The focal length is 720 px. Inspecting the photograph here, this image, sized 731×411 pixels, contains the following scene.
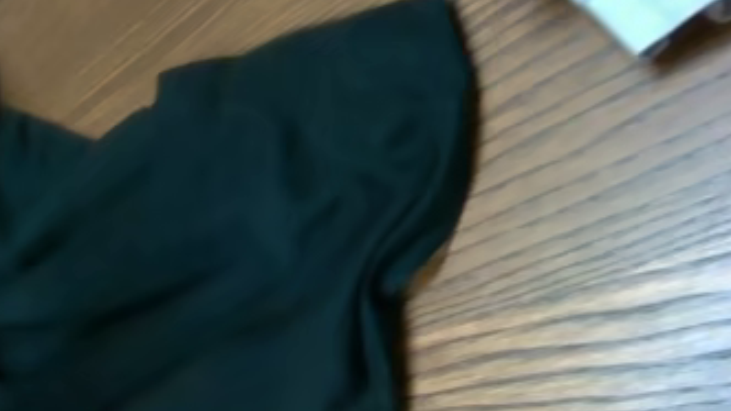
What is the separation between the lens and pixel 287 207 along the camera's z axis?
302mm

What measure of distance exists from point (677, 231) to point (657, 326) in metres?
0.031

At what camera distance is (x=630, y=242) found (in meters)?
0.247

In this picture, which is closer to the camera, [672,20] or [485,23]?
[672,20]

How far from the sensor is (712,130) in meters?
0.240

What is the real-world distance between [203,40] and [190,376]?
0.625 ft

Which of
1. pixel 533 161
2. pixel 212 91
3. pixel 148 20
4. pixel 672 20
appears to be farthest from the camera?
pixel 148 20

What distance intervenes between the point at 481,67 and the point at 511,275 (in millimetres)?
85

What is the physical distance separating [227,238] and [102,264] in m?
0.101

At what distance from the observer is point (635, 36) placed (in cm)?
23.8

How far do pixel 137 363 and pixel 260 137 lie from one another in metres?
0.131

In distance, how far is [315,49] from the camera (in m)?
0.330

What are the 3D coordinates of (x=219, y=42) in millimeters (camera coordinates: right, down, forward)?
(-82, -90, 392)

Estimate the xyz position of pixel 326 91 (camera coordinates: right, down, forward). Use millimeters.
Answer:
(-18, -50, 317)

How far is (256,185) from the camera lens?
313 mm

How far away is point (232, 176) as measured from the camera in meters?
0.322

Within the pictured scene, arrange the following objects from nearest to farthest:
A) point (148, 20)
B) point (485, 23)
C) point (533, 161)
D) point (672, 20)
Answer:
point (672, 20) → point (533, 161) → point (485, 23) → point (148, 20)

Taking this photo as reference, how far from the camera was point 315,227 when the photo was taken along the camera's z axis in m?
0.295

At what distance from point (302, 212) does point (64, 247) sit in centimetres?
18.6

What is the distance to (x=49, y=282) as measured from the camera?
407 millimetres

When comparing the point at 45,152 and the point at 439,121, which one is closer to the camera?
the point at 439,121

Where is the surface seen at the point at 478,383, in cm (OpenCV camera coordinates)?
(4.1, 6.5, 26.5)

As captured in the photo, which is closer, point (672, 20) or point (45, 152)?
point (672, 20)
